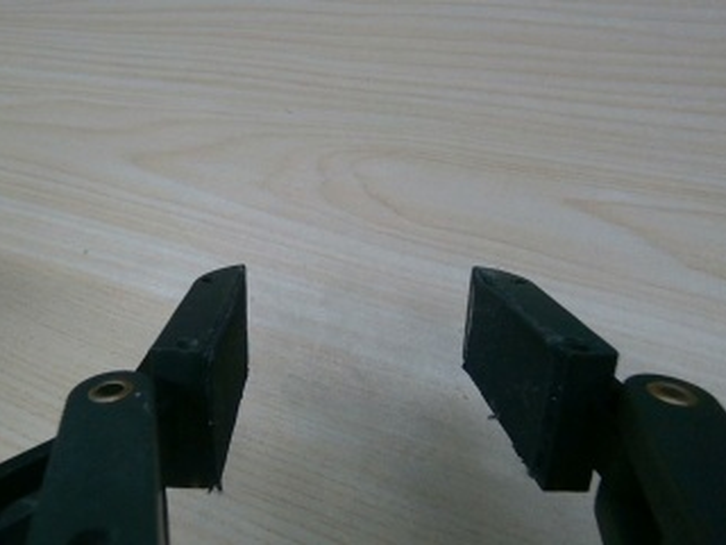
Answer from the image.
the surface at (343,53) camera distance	8.6 in
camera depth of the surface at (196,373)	2.7 in
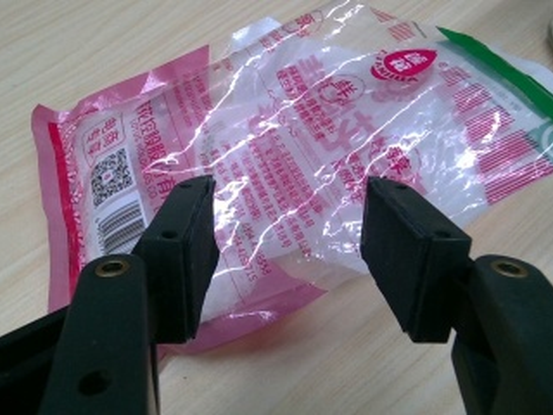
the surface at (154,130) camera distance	6.5 in
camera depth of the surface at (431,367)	5.5 in
